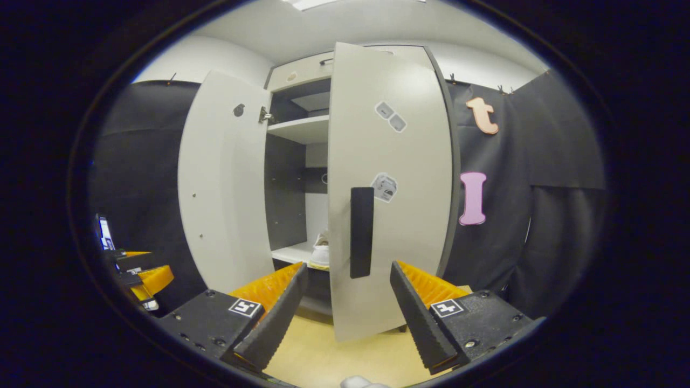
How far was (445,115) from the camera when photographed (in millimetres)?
288

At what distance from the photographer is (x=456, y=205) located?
1.049 feet

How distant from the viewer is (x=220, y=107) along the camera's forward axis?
0.26 meters

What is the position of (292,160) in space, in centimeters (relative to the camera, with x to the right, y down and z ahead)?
(-20.5, -15.8, 62.2)

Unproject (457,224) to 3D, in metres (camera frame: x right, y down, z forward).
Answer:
(0.582, 0.160, 0.773)

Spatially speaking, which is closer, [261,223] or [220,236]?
[220,236]

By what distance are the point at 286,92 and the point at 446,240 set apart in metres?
0.66

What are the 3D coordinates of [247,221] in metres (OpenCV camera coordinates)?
(-0.264, 0.073, 0.404)

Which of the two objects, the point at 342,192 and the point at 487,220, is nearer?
the point at 342,192

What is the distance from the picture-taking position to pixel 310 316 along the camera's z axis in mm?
525

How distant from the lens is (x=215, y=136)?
11.03 inches

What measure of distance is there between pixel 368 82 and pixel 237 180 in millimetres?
393

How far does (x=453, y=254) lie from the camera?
78.6 centimetres

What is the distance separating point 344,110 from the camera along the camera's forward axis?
0.28 m

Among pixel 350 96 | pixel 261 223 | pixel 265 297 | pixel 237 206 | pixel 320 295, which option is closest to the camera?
pixel 265 297

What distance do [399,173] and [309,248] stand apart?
0.48 meters

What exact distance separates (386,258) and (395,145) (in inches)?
9.98

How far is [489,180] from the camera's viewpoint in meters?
0.69

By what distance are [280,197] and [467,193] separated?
0.88m

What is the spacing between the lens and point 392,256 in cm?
33.1

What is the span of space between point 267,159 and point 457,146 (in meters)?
0.51

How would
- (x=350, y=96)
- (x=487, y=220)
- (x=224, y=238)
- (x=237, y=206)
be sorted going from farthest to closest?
(x=487, y=220) > (x=237, y=206) > (x=224, y=238) > (x=350, y=96)
